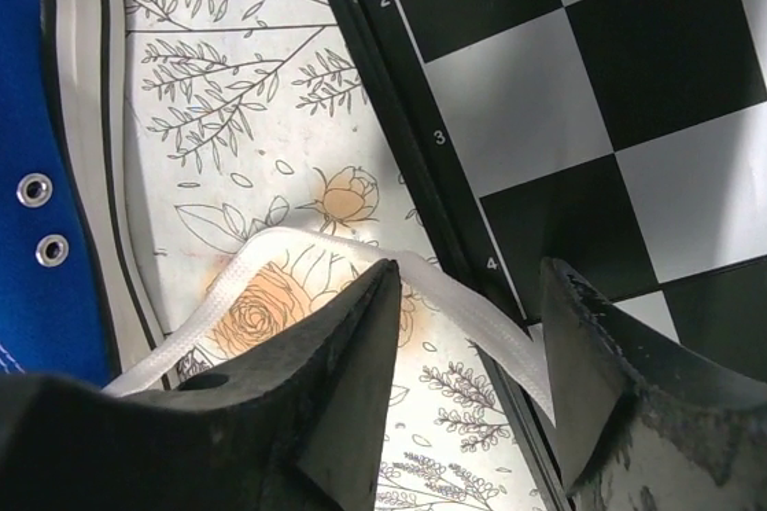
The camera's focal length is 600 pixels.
the blue sneaker horizontal side vs hand = Left.
